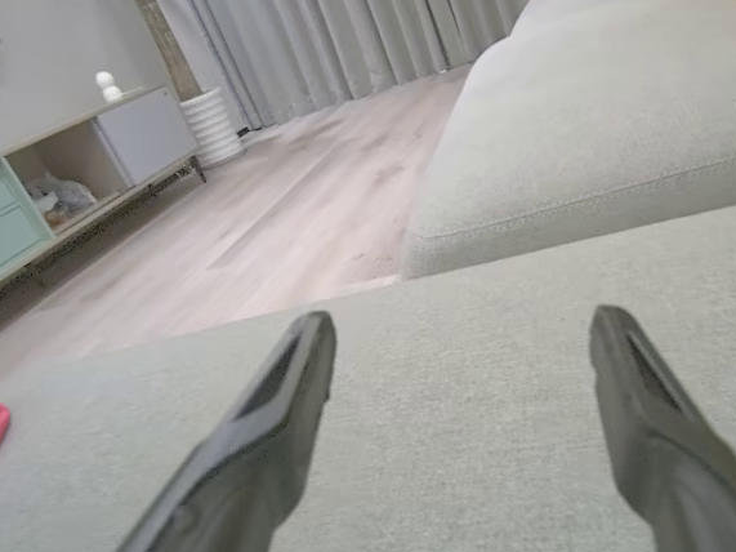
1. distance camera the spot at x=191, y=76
347.9 cm
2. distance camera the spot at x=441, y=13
355.9 cm
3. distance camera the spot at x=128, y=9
350.5 cm
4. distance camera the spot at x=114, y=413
45.4 cm
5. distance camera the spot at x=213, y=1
391.5 cm
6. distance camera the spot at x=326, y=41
382.2 cm
